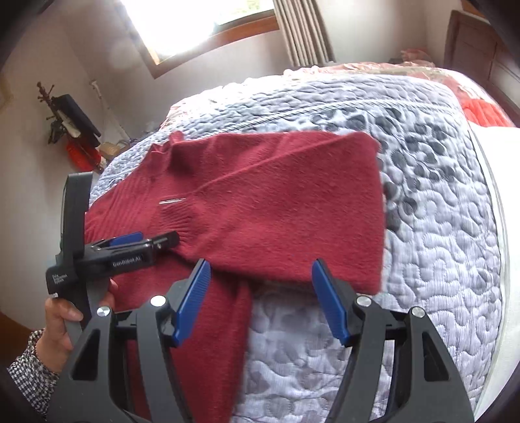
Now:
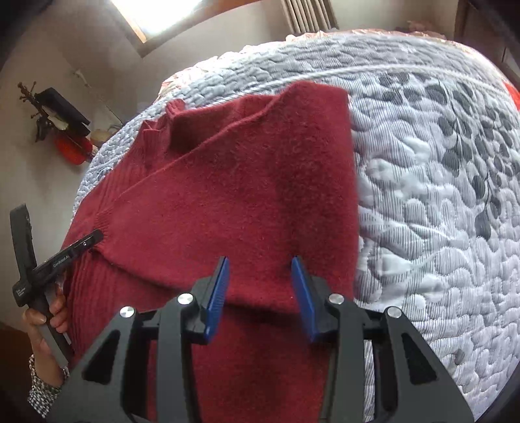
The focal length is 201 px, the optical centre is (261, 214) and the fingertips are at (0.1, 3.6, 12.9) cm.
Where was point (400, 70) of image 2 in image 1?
[331, 108]
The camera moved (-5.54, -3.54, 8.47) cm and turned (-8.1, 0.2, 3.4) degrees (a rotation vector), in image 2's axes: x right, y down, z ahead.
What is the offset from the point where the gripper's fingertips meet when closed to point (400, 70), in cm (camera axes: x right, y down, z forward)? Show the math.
In image 1: (331, 108)
Lens distortion: too large to triangulate
Estimated depth ≈ 12.5 cm
Right of the camera ≈ 14.2 cm
Down from the camera ≈ -14.7 cm
From the fingertips = (right, down, depth) - fingertips = (14.2, -14.7, 12.5) - (0.1, 3.6, 12.9) = (14.1, -18.3, -0.4) cm
Between the fingers? no
